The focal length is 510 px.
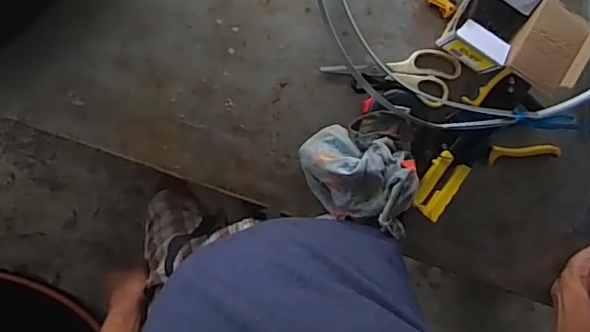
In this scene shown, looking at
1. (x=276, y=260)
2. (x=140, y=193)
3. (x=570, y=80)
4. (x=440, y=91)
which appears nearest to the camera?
(x=276, y=260)

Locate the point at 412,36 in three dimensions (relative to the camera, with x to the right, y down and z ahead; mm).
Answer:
(164, -179, 690)

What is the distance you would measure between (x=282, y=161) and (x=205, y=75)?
153 mm

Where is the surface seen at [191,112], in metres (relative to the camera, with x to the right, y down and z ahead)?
(-0.135, -0.071, 0.689)

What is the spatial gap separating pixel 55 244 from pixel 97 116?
2.925ft

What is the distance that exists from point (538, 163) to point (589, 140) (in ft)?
0.275

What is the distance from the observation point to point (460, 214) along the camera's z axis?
726 millimetres

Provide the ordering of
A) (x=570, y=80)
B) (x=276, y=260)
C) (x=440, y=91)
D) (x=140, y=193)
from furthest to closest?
(x=140, y=193)
(x=440, y=91)
(x=570, y=80)
(x=276, y=260)

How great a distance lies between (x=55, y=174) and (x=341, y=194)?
1033 mm

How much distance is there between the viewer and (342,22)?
67.9 centimetres

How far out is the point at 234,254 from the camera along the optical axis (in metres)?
0.482

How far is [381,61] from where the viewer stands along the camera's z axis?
0.675 m

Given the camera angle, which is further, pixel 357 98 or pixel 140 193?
pixel 140 193

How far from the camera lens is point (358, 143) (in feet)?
2.152

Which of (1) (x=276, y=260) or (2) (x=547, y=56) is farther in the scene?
(2) (x=547, y=56)

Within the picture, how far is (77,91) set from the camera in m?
0.678

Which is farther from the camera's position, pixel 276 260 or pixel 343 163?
pixel 343 163

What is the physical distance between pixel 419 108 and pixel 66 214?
1.110m

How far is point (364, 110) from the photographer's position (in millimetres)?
670

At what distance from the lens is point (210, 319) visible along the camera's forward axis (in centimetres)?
40.8

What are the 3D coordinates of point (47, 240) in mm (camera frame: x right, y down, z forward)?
(-651, 195, 1445)

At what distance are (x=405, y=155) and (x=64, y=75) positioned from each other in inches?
17.39

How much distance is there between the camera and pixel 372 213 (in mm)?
641
